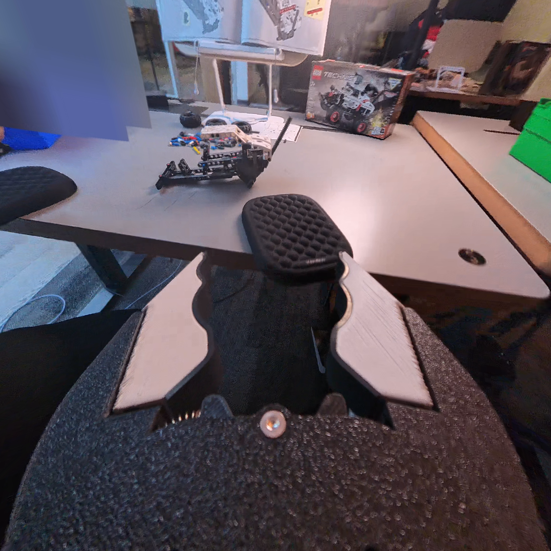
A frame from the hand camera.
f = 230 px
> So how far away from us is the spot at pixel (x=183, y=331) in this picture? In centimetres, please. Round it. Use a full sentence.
In this image, the depth of the spot at pixel (x=183, y=331) is roughly 8 centimetres.
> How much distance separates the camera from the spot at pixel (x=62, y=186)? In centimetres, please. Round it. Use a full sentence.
Along the camera's viewing axis, the spot at pixel (x=62, y=186) is 36 centimetres out.
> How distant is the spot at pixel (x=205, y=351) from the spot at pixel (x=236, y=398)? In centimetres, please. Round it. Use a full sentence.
The spot at pixel (x=236, y=398) and the spot at pixel (x=205, y=351) sit about 85 centimetres from each other.
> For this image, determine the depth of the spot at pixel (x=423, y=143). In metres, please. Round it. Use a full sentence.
From the lens, the spot at pixel (x=423, y=143) is about 0.66 metres away.
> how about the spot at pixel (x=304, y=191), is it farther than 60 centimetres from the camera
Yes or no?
No.
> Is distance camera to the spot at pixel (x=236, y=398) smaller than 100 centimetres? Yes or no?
Yes.
